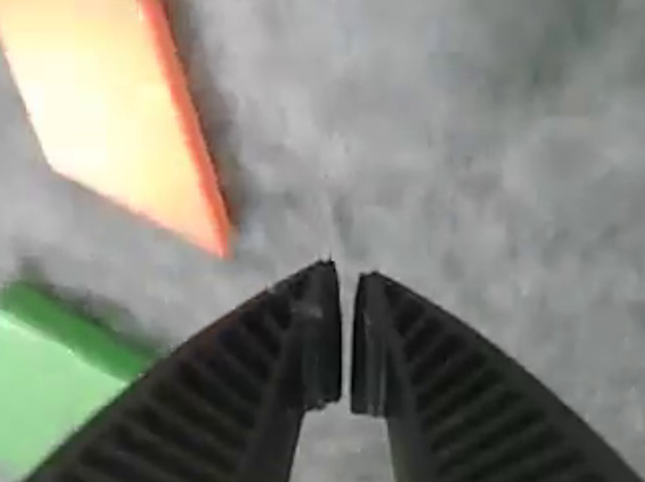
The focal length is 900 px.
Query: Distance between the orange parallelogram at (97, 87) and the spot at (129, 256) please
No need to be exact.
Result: Somewhere around 4cm.
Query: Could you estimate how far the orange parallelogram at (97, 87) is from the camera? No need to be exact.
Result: Its depth is about 15cm.
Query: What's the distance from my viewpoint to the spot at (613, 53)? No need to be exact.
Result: It's roughly 15cm from the lens.
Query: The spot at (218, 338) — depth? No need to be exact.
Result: About 11cm from the camera.
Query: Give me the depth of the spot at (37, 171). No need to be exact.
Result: It's 17cm away.
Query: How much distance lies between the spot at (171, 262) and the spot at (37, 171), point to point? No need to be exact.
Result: The distance is about 3cm.
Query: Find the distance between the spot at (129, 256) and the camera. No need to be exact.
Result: Roughly 17cm.
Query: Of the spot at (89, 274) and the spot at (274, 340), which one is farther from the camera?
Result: the spot at (89, 274)
